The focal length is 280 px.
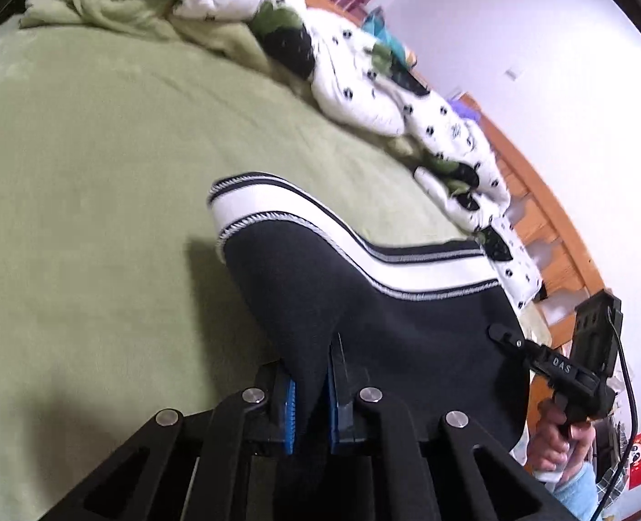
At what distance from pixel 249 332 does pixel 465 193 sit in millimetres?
735

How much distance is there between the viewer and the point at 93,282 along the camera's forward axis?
5.21 inches

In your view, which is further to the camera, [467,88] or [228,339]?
[467,88]

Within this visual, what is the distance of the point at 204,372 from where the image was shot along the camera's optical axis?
0.152 metres

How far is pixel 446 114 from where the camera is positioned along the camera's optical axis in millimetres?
652

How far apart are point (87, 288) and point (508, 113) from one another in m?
1.665

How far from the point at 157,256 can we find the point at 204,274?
0.124ft

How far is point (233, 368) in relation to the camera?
165 mm

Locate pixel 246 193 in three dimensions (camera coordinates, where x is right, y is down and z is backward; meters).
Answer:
(-0.044, -0.040, -0.159)

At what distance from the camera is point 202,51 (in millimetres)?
412

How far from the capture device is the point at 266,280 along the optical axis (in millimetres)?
129

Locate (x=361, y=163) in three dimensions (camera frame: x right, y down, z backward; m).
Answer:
(0.081, -0.192, -0.529)

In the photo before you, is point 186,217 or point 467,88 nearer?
point 186,217

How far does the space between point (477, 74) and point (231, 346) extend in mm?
1788

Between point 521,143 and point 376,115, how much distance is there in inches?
39.75

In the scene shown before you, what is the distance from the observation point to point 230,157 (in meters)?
0.285

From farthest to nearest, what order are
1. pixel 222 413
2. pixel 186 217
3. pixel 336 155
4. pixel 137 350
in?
pixel 336 155 → pixel 186 217 → pixel 137 350 → pixel 222 413

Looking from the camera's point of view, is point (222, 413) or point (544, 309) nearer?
point (222, 413)

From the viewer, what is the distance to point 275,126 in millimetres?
396

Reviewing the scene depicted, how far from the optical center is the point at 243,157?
0.300 meters

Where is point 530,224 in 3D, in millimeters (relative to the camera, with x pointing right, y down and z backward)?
(948, -167, -992)

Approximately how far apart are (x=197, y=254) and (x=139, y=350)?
86mm

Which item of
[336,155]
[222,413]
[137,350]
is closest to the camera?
[222,413]
